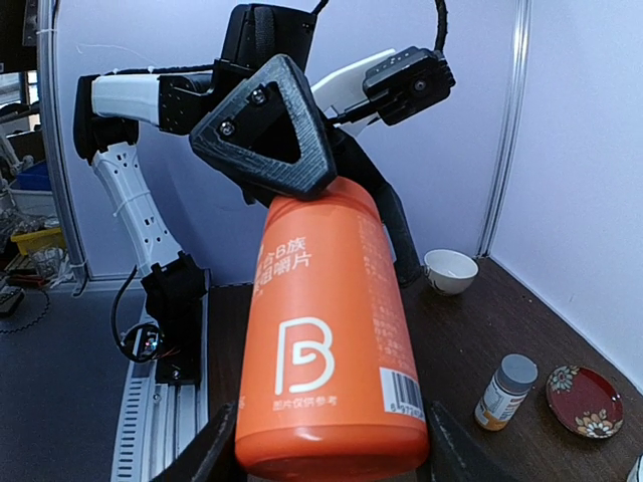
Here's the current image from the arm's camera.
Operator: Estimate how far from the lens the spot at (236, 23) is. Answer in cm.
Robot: 23.1 centimeters
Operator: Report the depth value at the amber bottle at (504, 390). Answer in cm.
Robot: 34.9 centimeters
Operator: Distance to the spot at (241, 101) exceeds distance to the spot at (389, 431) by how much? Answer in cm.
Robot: 8.4 centimeters
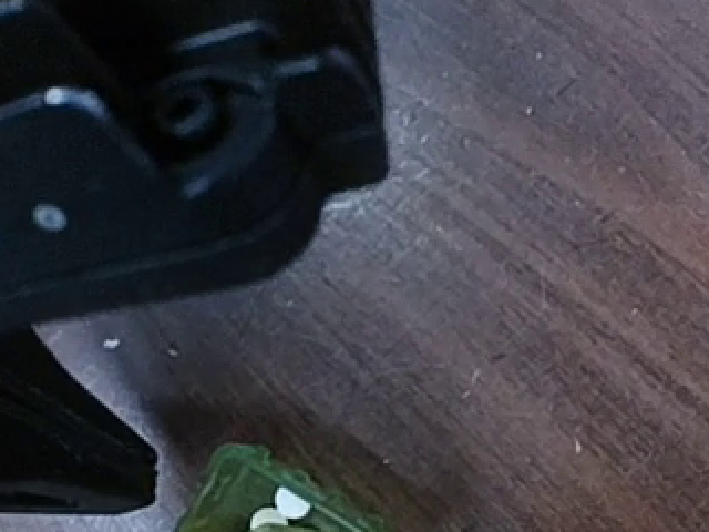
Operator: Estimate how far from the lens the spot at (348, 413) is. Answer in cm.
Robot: 16.4 centimeters
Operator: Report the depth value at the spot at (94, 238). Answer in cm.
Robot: 4.3 centimeters
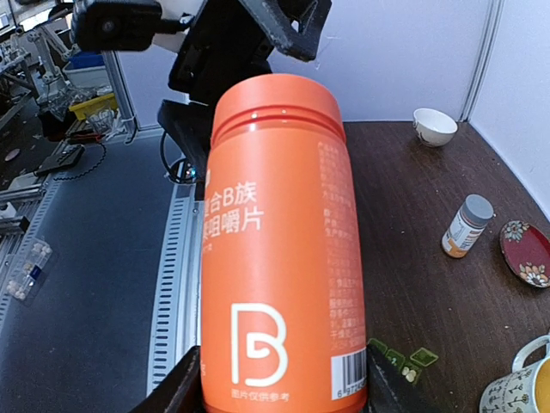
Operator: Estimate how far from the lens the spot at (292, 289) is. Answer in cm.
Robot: 6.8 centimeters
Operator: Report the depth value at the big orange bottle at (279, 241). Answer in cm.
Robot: 7.2 centimeters
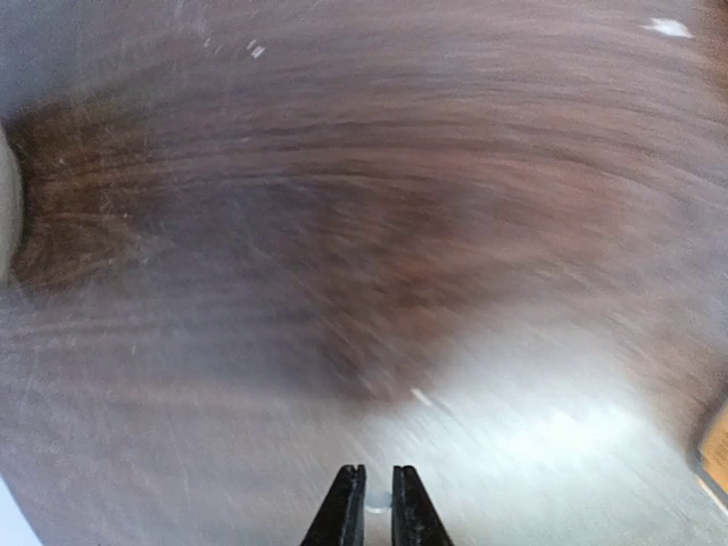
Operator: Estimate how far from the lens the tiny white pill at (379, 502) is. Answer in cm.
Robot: 12.1 centimeters
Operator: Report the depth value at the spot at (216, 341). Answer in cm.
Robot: 11.1 centimeters
